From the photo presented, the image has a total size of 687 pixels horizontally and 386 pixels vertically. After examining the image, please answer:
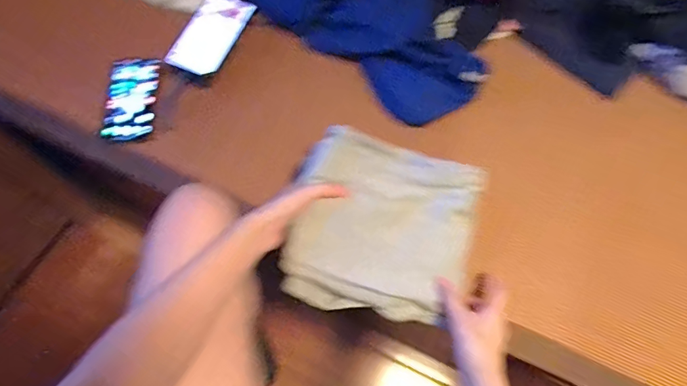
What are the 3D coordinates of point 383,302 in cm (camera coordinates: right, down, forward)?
(5.0, 14.0, 55.9)

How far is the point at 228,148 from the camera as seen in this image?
0.709 m

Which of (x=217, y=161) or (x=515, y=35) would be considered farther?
(x=515, y=35)

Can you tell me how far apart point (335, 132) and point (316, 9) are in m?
0.290

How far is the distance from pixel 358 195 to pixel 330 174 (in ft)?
0.141

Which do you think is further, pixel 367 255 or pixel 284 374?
pixel 284 374

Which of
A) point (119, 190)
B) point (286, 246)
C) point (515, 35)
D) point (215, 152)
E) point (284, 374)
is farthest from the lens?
point (119, 190)

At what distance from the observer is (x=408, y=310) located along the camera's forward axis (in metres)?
0.551

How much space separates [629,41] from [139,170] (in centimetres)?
104.3

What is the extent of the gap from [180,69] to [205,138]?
116mm

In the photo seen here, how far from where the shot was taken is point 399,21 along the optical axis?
780 mm

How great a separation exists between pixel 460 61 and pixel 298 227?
38.8cm

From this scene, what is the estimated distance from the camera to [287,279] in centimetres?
54.1

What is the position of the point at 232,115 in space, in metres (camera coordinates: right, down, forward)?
(-0.181, -0.126, 0.705)

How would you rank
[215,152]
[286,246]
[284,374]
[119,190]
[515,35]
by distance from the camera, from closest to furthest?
[286,246], [215,152], [515,35], [284,374], [119,190]

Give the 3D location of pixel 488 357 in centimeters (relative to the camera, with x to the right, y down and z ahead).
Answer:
(15.1, 17.2, 46.1)

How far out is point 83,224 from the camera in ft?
3.310

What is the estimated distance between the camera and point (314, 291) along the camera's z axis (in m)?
0.550

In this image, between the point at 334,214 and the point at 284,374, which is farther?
the point at 284,374

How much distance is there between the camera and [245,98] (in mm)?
702

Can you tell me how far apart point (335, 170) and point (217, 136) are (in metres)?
0.251

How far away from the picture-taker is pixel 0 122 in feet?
2.249

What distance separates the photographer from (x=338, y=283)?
55.2 centimetres
